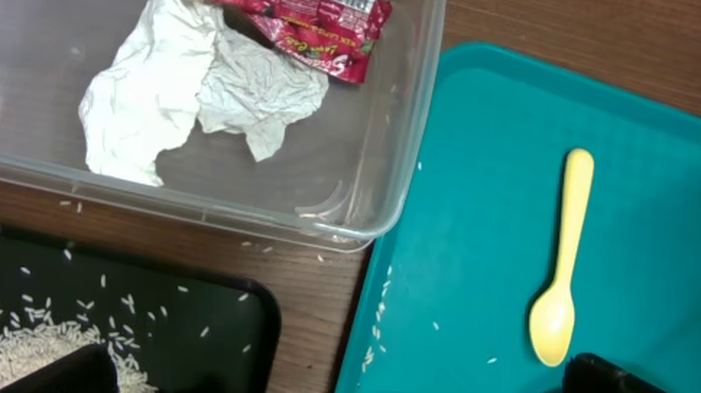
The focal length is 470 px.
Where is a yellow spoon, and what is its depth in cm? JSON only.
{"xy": [552, 309], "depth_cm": 33.0}
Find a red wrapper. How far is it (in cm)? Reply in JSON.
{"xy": [318, 7], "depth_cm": 31.6}
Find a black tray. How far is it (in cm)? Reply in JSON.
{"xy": [200, 369], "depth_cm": 30.2}
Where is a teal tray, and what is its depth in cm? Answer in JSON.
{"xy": [450, 390], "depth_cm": 32.4}
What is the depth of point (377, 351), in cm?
32.2
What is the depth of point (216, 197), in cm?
31.4
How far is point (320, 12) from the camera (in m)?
0.317
